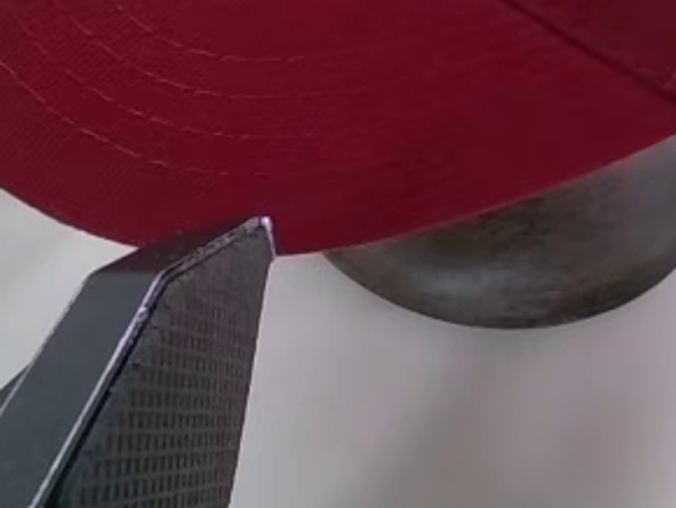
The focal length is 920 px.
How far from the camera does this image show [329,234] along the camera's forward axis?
0.142 metres

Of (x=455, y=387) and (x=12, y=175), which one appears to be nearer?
(x=12, y=175)

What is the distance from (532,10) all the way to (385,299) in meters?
0.154

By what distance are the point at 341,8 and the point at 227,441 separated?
0.088 meters

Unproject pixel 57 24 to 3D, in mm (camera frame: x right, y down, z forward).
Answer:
(-44, -37, 152)

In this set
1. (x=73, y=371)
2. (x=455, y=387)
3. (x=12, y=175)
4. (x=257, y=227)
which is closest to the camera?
(x=73, y=371)

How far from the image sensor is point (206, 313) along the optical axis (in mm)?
86

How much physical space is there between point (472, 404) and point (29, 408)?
21.8 centimetres

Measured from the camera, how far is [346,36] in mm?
153

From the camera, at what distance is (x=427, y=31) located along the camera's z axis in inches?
6.08

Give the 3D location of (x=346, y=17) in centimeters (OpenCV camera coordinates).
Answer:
(0.2, -4.0, 15.4)

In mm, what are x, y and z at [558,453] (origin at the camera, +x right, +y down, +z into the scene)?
(64, 58, 266)

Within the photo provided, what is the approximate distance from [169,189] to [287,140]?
20mm

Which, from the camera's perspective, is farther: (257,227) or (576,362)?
(576,362)

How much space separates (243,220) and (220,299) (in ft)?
0.041

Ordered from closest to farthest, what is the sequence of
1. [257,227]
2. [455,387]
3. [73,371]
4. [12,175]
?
[73,371], [257,227], [12,175], [455,387]

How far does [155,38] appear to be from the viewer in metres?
0.151

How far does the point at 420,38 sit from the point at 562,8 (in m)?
0.025

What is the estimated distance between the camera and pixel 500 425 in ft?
0.890

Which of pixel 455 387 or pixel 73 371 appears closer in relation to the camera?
pixel 73 371

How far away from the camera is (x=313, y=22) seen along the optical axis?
0.154 metres

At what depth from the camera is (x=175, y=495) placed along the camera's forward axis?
0.078 m

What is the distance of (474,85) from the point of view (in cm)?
15.1
